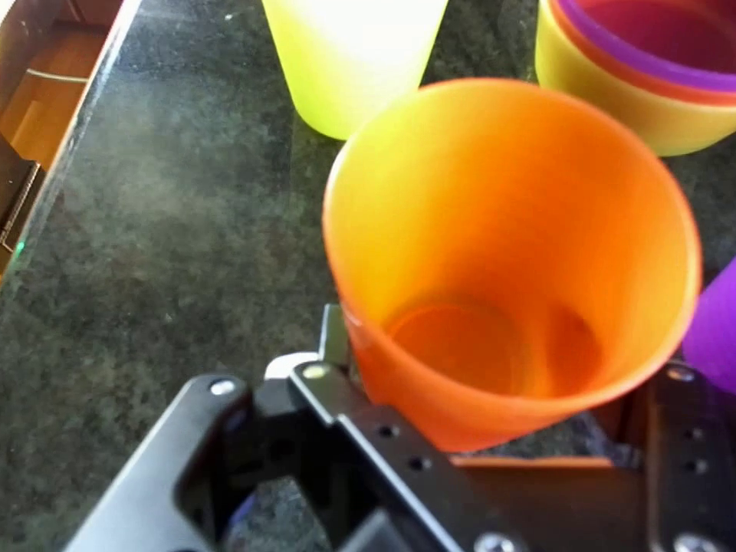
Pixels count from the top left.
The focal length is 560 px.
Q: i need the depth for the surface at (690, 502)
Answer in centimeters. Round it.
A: 8 centimeters
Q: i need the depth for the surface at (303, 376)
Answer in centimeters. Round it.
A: 12 centimeters
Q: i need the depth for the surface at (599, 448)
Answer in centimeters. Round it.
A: 21 centimeters
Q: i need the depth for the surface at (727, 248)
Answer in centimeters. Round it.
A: 24 centimeters
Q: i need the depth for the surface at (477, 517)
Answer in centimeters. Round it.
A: 7 centimeters
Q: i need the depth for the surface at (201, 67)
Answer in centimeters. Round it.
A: 28 centimeters
